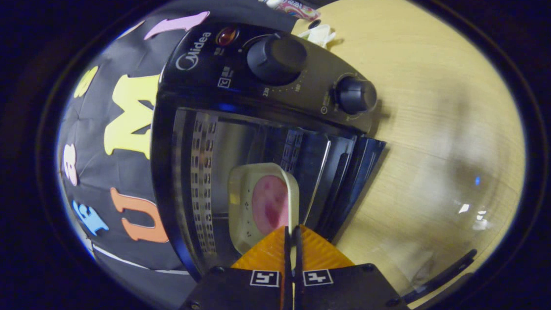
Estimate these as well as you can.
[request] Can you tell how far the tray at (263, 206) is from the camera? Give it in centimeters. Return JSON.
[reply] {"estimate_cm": 18.1}
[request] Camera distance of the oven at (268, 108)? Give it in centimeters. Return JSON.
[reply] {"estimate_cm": 8.9}
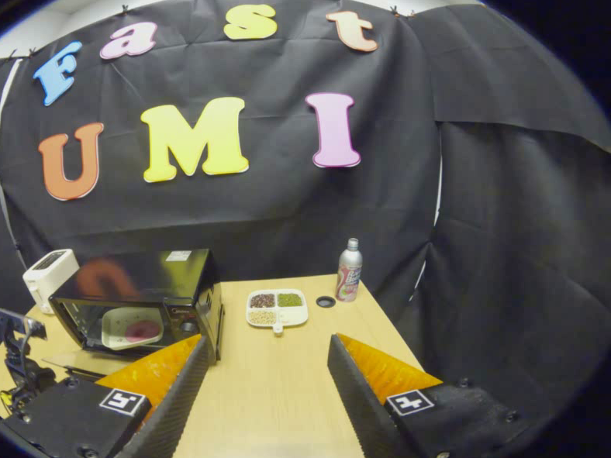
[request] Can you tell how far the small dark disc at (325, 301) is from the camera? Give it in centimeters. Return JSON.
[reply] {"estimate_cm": 67.0}
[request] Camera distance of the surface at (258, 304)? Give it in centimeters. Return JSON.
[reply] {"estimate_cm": 62.1}
